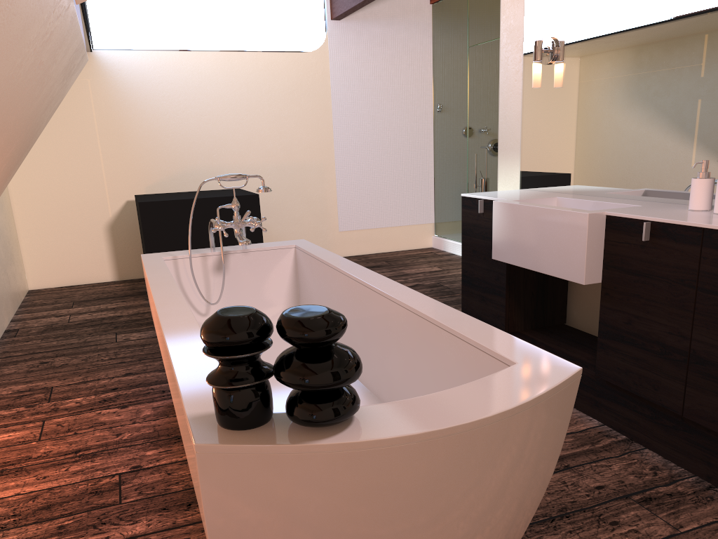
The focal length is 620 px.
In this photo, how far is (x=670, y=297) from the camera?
204cm

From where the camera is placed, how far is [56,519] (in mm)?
2000

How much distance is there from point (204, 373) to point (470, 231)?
2.08 metres

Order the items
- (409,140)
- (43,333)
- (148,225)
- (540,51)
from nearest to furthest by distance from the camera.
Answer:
1. (540,51)
2. (43,333)
3. (148,225)
4. (409,140)

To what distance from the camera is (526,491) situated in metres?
1.35

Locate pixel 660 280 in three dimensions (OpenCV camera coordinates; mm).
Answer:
(1004, -47, 2072)

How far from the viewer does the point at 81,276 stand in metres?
5.44

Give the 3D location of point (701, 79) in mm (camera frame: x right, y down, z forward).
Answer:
(1236, -774, 2241)

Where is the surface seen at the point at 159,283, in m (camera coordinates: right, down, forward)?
(-0.73, -0.04, 2.27)

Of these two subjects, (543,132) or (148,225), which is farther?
(148,225)

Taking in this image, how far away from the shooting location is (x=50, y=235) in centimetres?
527

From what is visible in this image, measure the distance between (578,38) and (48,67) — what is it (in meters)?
2.18

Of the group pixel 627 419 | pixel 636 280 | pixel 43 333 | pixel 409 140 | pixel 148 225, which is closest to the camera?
pixel 636 280

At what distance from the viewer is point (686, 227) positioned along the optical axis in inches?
76.6

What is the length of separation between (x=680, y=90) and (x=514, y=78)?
43.1 inches

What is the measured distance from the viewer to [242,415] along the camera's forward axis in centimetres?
107

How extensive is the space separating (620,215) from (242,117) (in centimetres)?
418

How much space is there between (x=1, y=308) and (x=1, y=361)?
2.42 ft

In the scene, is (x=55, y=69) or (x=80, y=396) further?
(x=80, y=396)

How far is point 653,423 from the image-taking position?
2.24 metres

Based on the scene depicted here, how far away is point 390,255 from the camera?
6.23 m

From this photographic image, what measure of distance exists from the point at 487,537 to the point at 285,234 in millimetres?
4912

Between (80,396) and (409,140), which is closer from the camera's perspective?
(80,396)
